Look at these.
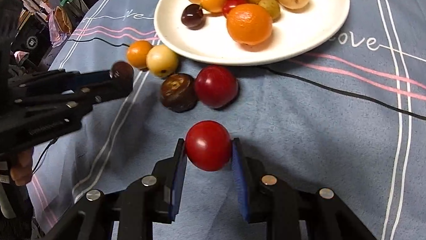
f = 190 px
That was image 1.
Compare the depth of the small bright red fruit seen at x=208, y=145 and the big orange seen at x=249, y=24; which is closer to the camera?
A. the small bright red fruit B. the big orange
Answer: A
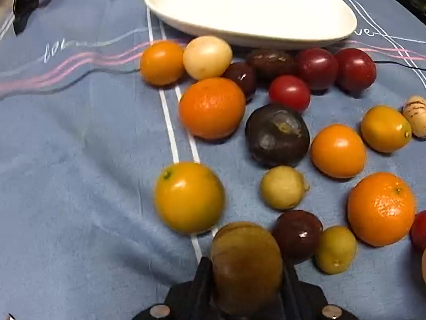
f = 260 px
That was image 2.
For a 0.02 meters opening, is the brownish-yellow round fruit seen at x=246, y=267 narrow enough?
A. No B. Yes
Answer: A
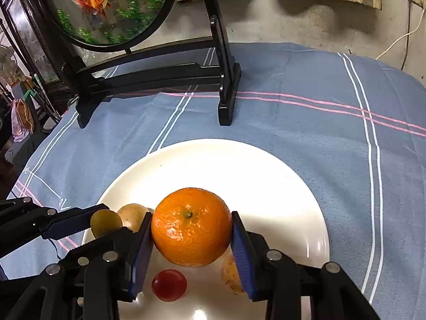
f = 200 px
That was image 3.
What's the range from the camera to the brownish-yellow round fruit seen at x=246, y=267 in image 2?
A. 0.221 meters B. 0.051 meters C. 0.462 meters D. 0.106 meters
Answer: D
